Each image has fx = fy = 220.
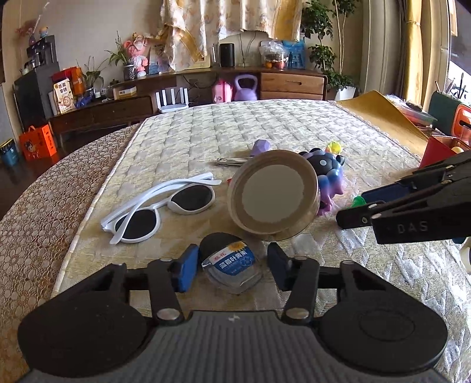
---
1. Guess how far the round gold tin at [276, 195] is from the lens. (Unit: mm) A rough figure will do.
174 mm
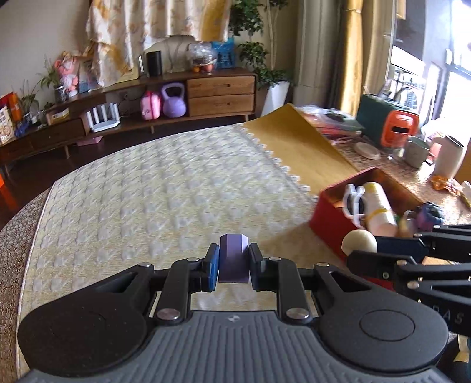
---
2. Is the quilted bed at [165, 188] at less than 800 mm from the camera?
Yes
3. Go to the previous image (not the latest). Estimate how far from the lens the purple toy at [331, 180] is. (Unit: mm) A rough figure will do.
184 mm
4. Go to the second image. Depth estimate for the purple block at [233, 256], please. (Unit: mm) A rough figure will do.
143 mm
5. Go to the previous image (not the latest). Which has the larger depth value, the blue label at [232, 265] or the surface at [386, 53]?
The surface at [386, 53]
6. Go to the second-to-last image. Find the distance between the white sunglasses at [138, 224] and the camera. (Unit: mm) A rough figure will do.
188 mm
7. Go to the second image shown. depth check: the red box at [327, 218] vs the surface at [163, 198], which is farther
The surface at [163, 198]
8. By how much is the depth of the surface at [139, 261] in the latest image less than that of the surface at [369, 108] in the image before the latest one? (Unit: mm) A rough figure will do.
258 mm
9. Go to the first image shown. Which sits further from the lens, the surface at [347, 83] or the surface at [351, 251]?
The surface at [347, 83]
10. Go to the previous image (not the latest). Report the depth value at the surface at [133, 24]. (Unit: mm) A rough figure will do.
1354 mm
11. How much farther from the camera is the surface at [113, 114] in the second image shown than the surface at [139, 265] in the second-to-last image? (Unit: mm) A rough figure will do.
1348 mm
